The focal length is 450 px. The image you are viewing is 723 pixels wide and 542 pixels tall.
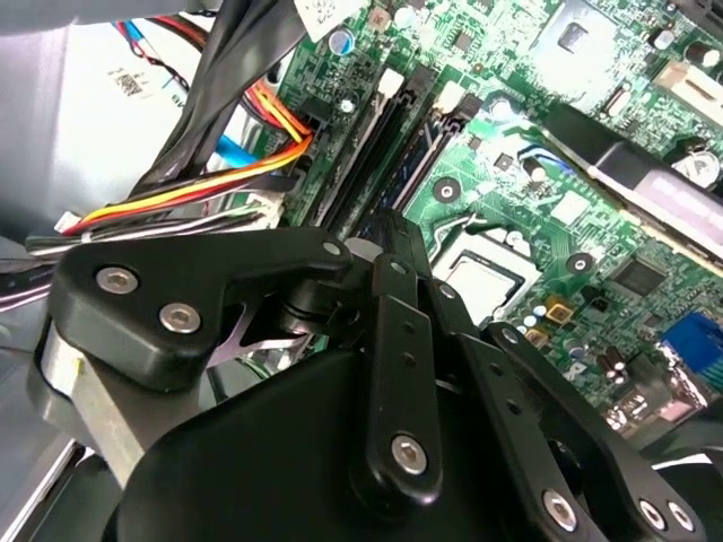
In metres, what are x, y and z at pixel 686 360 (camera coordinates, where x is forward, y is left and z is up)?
(0.214, -0.158, -0.045)

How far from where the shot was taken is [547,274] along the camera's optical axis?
8.37 inches

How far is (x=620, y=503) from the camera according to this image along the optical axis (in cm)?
8.1

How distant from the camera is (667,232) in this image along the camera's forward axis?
12.2 centimetres

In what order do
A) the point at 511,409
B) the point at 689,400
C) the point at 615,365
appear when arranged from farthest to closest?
the point at 615,365
the point at 689,400
the point at 511,409

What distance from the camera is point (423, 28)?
0.158 metres

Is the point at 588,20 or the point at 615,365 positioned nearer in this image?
the point at 588,20

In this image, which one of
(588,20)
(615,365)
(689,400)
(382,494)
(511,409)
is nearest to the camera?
(382,494)

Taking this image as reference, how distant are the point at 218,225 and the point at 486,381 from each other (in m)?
0.112

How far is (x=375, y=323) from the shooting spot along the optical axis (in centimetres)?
9.3

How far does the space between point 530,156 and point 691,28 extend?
65 mm

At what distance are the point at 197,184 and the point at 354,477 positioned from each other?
109mm

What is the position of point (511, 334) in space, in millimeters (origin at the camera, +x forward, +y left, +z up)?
(127, -43, -19)

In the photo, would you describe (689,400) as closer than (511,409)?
No

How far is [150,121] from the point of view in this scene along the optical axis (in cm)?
20.0

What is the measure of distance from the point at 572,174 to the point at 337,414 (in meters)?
0.157

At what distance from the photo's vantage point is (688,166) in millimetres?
174

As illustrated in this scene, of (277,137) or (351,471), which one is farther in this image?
(277,137)

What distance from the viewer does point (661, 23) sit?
15.4 cm

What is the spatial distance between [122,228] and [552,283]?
18.6cm

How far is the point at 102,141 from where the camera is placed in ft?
0.679

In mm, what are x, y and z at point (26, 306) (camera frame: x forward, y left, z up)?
(182, 137, -16)

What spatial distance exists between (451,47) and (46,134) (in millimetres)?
185
